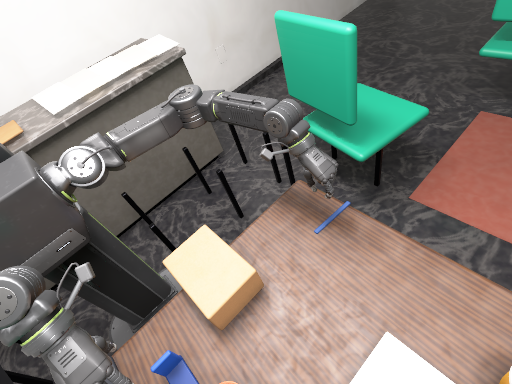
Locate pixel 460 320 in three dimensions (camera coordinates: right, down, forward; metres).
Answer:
(0.412, 0.259, 0.579)

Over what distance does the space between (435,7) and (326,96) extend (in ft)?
9.452

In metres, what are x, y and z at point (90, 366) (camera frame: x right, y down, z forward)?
(-0.221, 0.233, 0.384)

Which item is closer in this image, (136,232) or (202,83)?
(136,232)

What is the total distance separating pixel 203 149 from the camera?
2.131 meters

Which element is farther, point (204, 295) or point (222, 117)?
point (222, 117)

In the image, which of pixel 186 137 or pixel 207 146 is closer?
pixel 186 137

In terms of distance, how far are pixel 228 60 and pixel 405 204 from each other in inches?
79.02

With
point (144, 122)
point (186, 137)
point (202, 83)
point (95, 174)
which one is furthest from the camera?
point (202, 83)

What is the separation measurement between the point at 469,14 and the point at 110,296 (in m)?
3.747

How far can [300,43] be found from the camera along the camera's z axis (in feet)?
3.782

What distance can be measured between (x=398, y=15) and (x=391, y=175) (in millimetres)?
2395

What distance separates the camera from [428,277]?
646 millimetres

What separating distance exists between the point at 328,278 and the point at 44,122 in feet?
5.190

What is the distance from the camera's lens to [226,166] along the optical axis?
2.221m

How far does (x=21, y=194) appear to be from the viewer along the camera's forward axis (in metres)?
0.591

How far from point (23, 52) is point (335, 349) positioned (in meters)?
2.249

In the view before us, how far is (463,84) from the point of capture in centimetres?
213.5

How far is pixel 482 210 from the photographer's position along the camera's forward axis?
1464mm

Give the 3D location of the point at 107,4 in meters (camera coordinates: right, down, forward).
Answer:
(-0.979, -1.236, 1.894)

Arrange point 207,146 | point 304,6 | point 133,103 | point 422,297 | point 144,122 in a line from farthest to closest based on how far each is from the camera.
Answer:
point 304,6
point 207,146
point 133,103
point 144,122
point 422,297

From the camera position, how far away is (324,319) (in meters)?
0.645

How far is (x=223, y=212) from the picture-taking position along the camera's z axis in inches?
75.55
